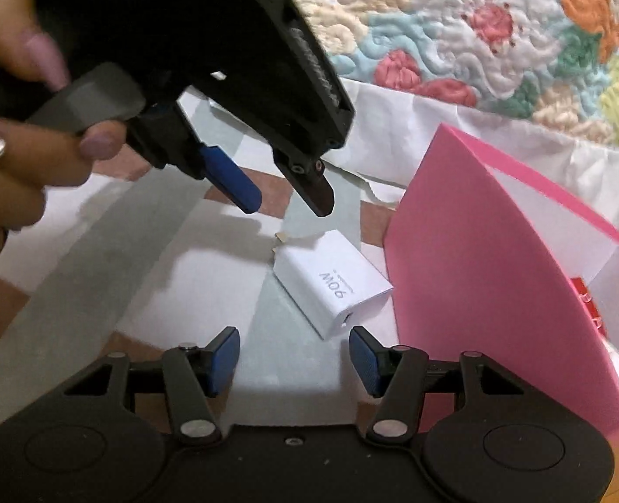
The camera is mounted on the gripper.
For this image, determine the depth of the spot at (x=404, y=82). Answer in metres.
That's 0.276 metres.

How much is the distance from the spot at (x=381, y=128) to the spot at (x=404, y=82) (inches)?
Looks like 2.1 inches.

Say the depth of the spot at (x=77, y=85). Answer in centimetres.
The spot at (x=77, y=85) sits about 7.0 centimetres away.

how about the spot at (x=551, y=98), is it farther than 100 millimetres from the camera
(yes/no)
Yes.

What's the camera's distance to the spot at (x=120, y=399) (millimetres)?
Roughly 59 millimetres from the viewpoint.

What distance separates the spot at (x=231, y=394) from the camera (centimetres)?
14.4 centimetres.

